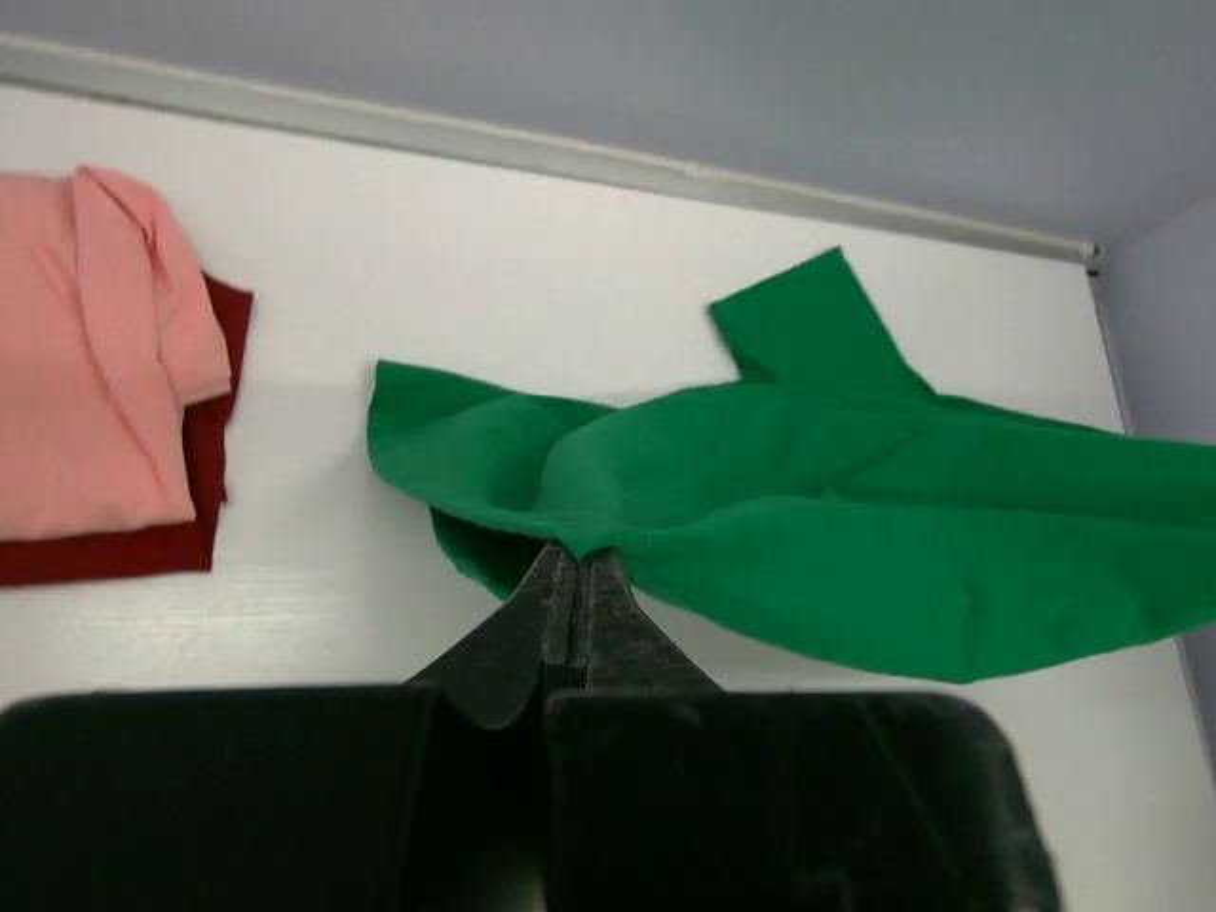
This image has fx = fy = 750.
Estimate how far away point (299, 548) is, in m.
0.47
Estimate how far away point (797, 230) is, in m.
0.69
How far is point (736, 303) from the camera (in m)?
0.64
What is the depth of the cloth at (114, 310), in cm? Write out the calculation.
Actual size ≈ 21.2 cm
Edges: (114, 173), (114, 529)
Size in the image = 529 - 173 = 356 px
Distance from the camera = focal length × actual size / size in the image = 750 × 21.2 / 356 = 44.7 cm
